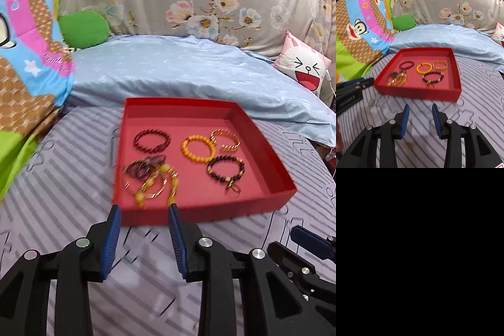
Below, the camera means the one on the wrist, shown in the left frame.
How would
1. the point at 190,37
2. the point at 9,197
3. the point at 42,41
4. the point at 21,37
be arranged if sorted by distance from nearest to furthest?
the point at 9,197 < the point at 21,37 < the point at 42,41 < the point at 190,37

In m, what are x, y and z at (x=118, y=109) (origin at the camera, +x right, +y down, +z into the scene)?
(-0.112, -0.136, 0.385)

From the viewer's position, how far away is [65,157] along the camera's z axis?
0.883ft

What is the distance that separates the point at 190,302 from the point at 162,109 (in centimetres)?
33.3

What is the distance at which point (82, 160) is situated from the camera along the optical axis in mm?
268

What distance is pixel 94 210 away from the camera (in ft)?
0.702

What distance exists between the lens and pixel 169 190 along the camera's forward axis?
247 millimetres

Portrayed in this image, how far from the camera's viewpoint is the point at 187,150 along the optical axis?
11.79 inches

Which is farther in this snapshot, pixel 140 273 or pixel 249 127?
pixel 249 127

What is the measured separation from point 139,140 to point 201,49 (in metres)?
0.806

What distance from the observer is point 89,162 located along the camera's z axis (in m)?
0.267

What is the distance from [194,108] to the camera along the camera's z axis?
1.180 feet

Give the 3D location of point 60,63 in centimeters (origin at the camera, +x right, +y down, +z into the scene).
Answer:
(-33.4, -34.1, 42.9)

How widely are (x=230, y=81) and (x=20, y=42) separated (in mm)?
653

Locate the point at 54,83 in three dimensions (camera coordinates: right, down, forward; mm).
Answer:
(-297, -227, 370)

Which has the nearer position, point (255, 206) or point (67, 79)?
point (255, 206)

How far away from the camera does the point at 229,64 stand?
26.15 inches

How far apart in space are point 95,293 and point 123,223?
9.0 cm

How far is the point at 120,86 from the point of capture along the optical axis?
426 millimetres

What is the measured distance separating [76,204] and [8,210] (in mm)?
116

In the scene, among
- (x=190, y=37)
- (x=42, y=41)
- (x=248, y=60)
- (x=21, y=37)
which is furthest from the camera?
(x=190, y=37)

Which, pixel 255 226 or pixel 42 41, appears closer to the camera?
pixel 255 226

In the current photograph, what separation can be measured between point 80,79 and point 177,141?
1.108ft
